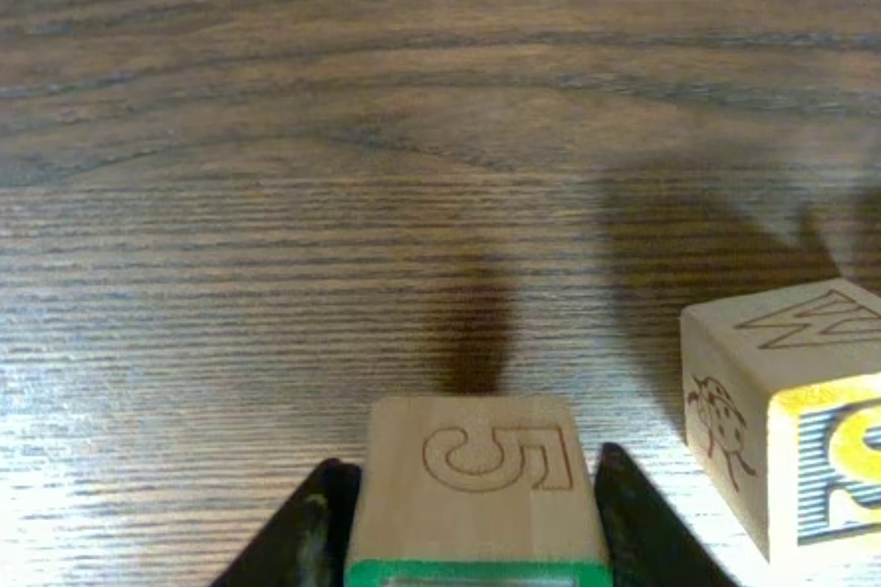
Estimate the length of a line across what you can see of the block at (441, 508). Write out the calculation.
Physical size ~ 3.0 cm
Edge pixels: (358, 508), (596, 508)
Size in the image = 596 - 358 = 238 px
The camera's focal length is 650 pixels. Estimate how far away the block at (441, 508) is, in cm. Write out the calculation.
Distance from the camera = focal length * physical size / size in the image = 650 * 3.0 / 238 = 8.2 cm
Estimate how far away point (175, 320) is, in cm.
10.9
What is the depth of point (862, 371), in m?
0.085
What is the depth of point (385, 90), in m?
0.100
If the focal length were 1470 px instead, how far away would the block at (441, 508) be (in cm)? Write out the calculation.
Distance from the camera = focal length * physical size / size in the image = 1470 * 3.0 / 238 = 18.5 cm
